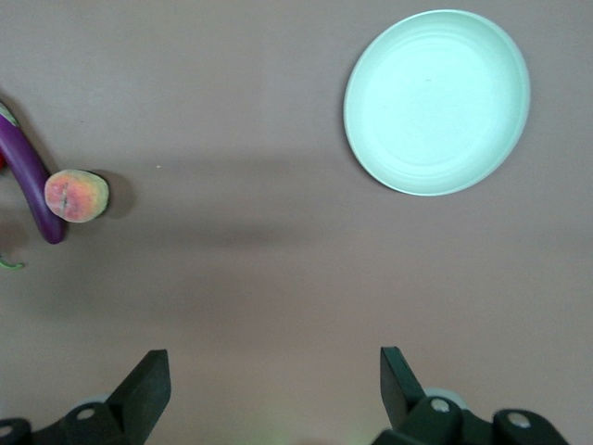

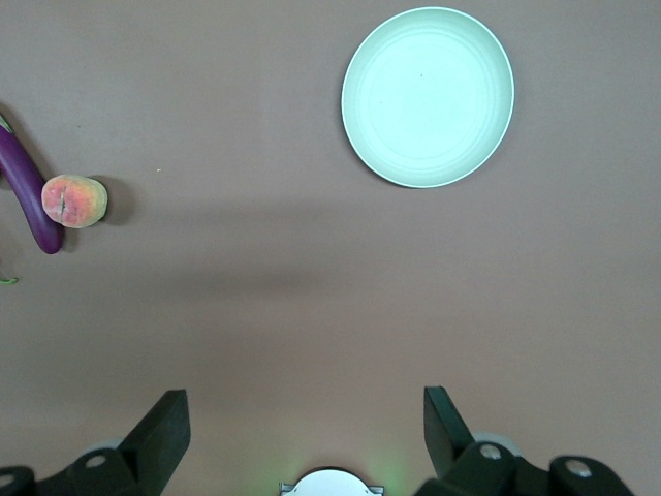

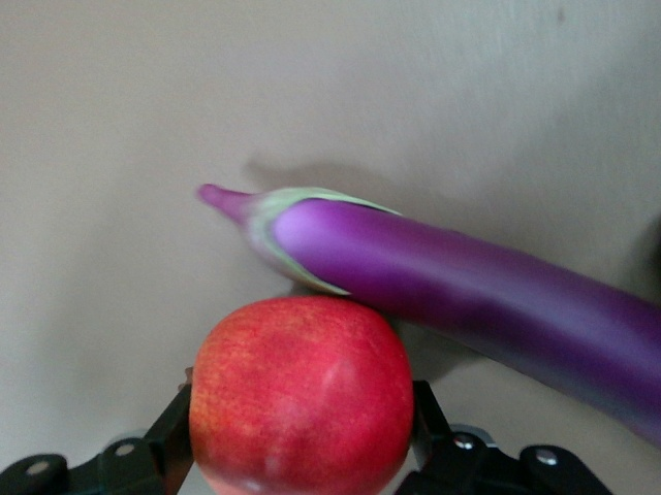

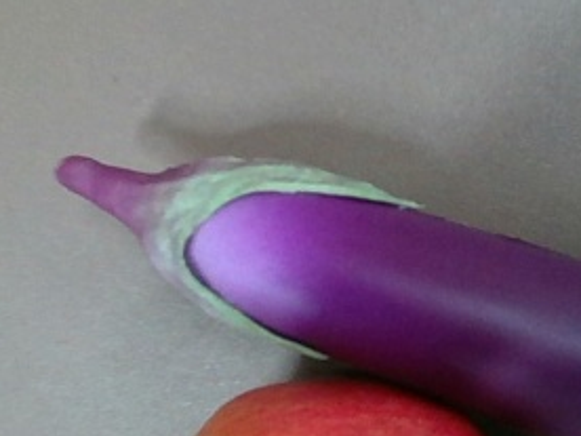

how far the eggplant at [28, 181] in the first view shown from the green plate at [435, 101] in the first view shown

Somewhere around 22.9 inches.

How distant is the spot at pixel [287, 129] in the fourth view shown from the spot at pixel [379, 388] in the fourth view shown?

About 2.7 inches apart.

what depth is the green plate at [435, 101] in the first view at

I'd estimate 18.5 inches.

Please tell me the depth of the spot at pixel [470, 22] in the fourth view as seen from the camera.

It's roughly 7.0 inches from the lens.

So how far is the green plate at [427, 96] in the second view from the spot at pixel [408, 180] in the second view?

Approximately 4.5 inches.

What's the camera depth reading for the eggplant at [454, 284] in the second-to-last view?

Looks like 5.0 inches.

